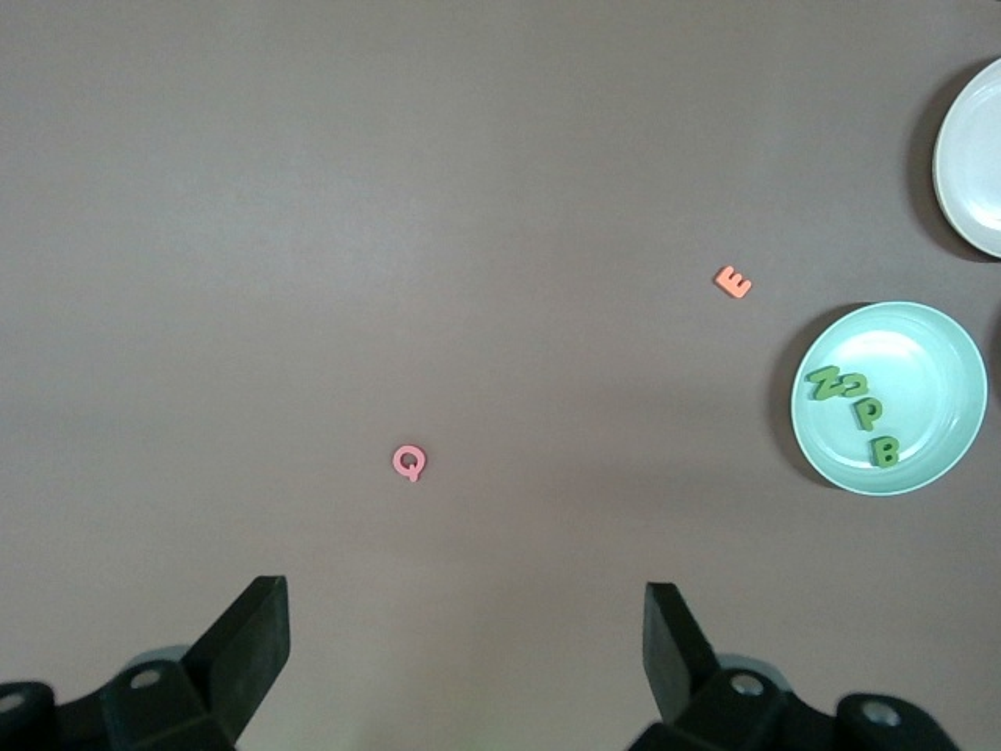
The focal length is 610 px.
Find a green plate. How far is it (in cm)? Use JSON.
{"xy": [942, 346], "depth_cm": 60.6}
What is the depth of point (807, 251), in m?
0.608
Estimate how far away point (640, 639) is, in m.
0.664
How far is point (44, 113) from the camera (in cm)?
58.7
